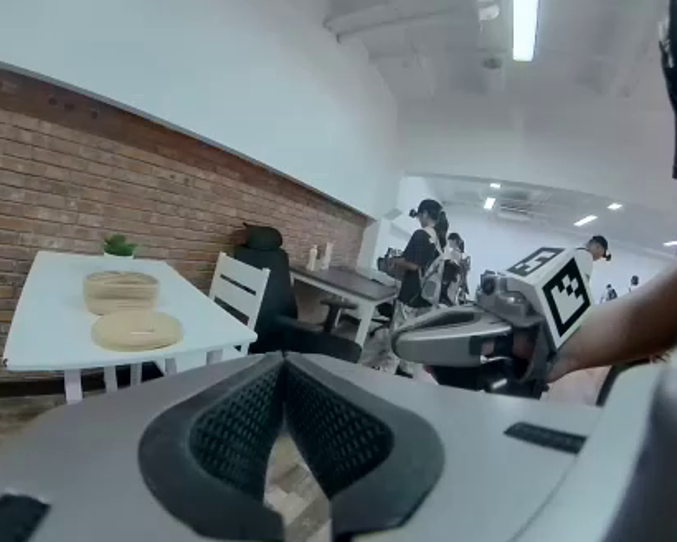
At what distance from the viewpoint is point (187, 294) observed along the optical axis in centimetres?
80.7

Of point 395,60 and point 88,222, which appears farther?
point 395,60

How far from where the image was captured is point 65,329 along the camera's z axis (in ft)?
1.131

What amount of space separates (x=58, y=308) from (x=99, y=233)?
2.035ft

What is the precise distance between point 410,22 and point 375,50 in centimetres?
74.3

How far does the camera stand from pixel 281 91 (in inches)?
51.46

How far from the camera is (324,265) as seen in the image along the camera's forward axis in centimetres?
232.9

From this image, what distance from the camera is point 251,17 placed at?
93.0cm

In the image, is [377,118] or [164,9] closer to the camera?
[164,9]

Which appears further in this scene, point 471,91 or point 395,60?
point 471,91

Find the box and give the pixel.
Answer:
(123, 291)

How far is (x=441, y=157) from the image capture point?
2766 mm

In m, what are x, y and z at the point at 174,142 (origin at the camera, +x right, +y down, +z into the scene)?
(-0.817, -0.642, 0.972)

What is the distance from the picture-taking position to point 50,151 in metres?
0.501

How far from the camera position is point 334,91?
5.764 ft

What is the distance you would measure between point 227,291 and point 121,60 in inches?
47.98

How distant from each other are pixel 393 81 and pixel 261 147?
7.293ft

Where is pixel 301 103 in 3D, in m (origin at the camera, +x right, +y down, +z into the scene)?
(-0.216, -1.164, 1.486)
